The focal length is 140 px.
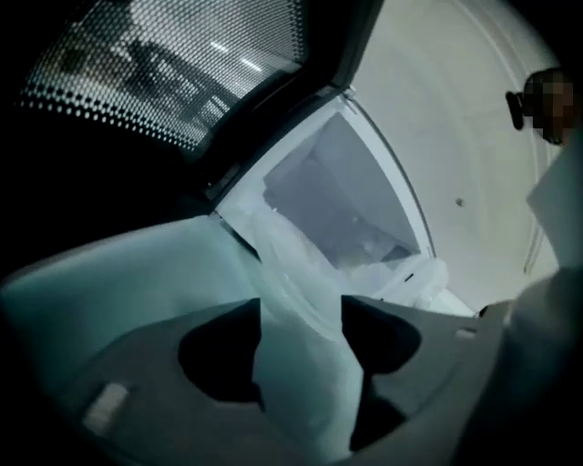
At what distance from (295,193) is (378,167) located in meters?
0.291

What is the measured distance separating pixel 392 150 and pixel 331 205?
0.955 feet

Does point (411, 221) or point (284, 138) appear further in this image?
point (411, 221)

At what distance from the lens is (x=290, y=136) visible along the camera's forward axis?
0.149 metres

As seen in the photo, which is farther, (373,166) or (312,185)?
(312,185)

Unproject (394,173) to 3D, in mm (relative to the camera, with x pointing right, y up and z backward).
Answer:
(141, 83, -165)

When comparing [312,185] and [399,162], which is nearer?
[399,162]

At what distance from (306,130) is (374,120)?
0.095 m

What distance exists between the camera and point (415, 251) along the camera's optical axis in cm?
22.0

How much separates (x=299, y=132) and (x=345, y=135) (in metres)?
0.075

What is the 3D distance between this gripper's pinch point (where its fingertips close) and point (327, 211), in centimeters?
37.0

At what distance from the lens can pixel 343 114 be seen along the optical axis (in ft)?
0.462

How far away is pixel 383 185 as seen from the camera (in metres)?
0.188

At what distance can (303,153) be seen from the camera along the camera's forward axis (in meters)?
0.345

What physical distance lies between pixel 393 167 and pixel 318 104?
0.131 m

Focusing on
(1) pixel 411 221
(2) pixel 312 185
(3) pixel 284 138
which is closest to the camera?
(3) pixel 284 138

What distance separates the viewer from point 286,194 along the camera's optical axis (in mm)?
430

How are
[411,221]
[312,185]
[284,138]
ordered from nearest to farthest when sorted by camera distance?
[284,138]
[411,221]
[312,185]

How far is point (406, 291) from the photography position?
219 mm

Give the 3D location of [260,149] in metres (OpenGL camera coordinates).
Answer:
(-0.042, 0.096, -0.147)

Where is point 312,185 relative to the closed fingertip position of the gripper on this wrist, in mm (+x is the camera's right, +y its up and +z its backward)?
(44, 199, -315)

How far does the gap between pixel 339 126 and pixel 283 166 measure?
0.708 feet

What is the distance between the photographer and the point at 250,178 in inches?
6.62

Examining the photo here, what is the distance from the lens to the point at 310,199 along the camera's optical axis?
44.0 cm

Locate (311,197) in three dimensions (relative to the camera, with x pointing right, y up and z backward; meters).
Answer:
(0.047, 0.107, -0.439)
